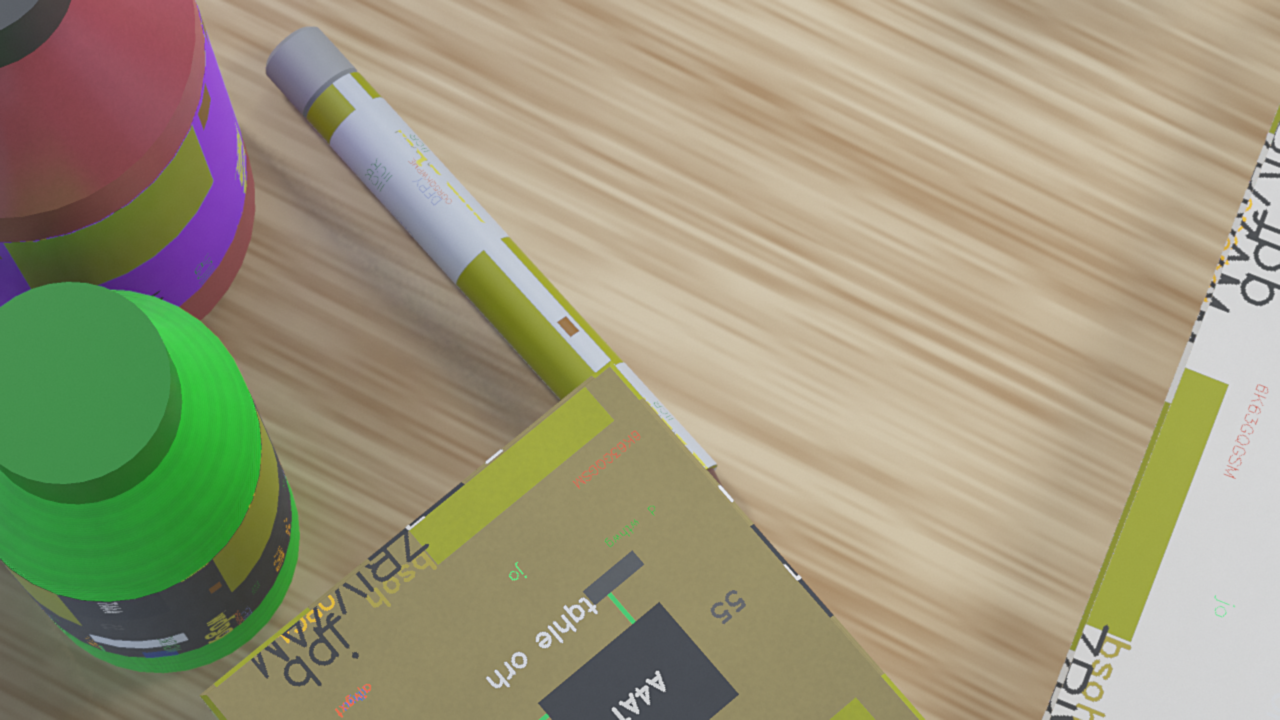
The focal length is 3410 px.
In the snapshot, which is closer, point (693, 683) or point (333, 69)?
point (693, 683)

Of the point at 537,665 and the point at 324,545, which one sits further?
the point at 324,545

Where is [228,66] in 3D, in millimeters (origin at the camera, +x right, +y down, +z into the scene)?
(-74, -53, 614)

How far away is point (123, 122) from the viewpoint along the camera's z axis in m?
0.52

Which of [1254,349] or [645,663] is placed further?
[1254,349]

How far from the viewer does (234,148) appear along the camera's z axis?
22.61 inches

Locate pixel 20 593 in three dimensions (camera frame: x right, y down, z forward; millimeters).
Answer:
(-107, 40, 588)

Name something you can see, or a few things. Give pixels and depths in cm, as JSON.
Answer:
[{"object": "marker", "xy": [448, 220], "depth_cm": 59.3}]

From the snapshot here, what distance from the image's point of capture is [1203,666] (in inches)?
22.09

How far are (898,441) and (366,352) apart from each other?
95mm

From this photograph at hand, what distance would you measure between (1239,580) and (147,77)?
19.7cm

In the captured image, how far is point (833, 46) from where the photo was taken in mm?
615

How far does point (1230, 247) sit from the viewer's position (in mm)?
604

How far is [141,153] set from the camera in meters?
0.52

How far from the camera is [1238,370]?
574 mm

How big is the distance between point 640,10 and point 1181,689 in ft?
0.52

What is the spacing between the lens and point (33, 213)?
517mm
